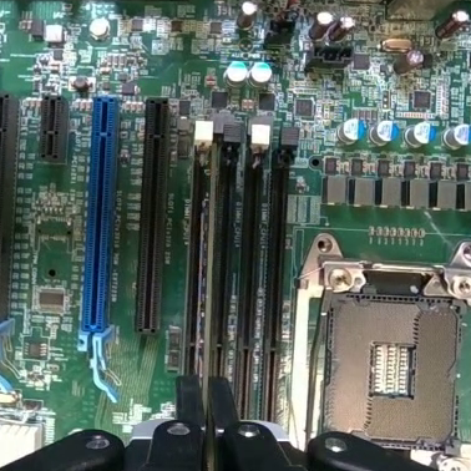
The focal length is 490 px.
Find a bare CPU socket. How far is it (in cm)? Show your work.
Pixel: (395, 363)
Opposite edges: (327, 368), (455, 374)
Size in the image = √((455 − 327)² + (374 − 368)²) = 128 px
True size ≈ 4.9 cm
Distance from the camera = focal length × true size / size in the image = 490 × 4.9 / 128 = 18.8 cm
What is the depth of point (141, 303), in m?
0.192
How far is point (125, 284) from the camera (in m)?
0.197
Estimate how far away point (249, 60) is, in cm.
19.7
